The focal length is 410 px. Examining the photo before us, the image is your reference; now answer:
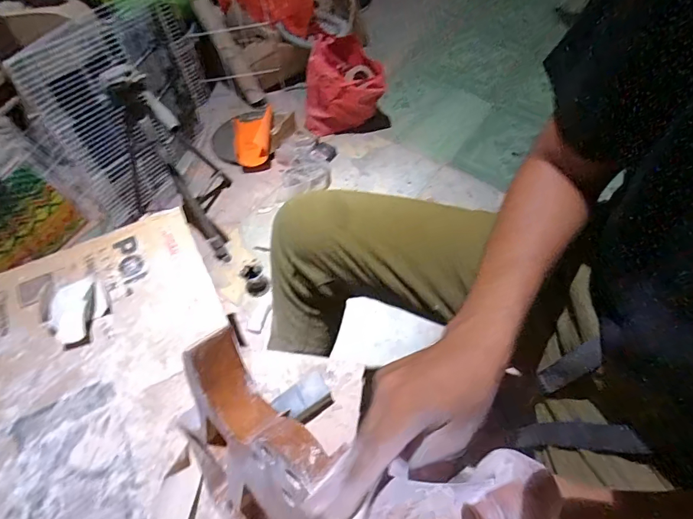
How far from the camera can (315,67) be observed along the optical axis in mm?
1326

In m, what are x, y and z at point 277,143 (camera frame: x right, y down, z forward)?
(-0.231, -0.387, 1.369)

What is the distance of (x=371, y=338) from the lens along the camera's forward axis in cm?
108.0

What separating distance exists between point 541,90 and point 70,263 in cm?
155.3

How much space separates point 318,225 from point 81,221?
1062 millimetres

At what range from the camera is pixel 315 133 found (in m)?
1.482

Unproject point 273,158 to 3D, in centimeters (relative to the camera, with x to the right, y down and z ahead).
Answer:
(-24.8, -34.2, 138.6)

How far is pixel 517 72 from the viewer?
5.159 ft

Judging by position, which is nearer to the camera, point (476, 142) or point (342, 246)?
point (342, 246)

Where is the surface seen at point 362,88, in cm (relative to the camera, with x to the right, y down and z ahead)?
(5.1, -54.6, 130.4)

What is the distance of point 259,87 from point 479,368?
1.507 metres

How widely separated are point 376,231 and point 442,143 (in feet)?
3.401

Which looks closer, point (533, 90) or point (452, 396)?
point (452, 396)

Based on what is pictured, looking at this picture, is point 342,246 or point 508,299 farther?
point 342,246

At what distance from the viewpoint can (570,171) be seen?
1.299 feet

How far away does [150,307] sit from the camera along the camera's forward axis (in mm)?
661

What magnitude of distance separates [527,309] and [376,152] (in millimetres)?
1168

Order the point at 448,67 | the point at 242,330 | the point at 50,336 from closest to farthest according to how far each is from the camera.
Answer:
1. the point at 50,336
2. the point at 242,330
3. the point at 448,67

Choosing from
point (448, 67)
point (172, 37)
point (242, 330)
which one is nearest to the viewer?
point (242, 330)

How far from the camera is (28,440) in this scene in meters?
0.564

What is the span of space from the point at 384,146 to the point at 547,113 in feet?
1.936

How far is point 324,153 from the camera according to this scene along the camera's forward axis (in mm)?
1388

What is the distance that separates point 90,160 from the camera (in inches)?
43.10
